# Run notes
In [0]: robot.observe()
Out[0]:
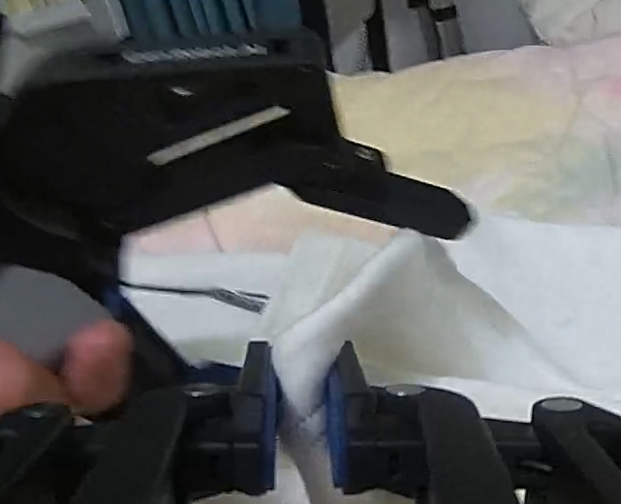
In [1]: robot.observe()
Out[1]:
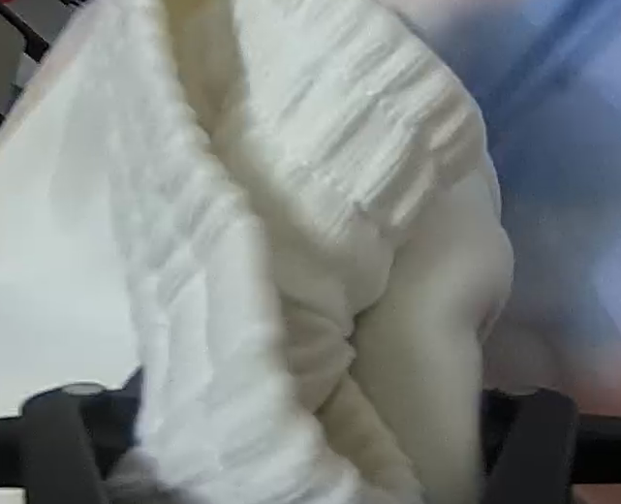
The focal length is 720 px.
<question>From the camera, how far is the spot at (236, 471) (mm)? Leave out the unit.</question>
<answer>86</answer>
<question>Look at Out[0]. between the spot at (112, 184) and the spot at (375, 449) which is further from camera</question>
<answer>spot at (112, 184)</answer>
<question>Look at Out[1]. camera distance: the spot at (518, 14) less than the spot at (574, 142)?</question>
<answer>No.</answer>
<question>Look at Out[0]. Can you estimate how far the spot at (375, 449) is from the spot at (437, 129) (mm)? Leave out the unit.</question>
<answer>532</answer>
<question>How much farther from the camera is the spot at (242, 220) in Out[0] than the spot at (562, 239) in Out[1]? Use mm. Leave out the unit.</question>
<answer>365</answer>
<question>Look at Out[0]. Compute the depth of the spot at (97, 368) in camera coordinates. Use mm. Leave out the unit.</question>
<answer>178</answer>
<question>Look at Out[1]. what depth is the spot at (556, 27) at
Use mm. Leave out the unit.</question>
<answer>221</answer>
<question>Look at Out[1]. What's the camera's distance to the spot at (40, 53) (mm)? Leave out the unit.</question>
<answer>1286</answer>
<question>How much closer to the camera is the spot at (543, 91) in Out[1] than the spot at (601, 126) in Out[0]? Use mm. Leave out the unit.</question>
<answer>288</answer>
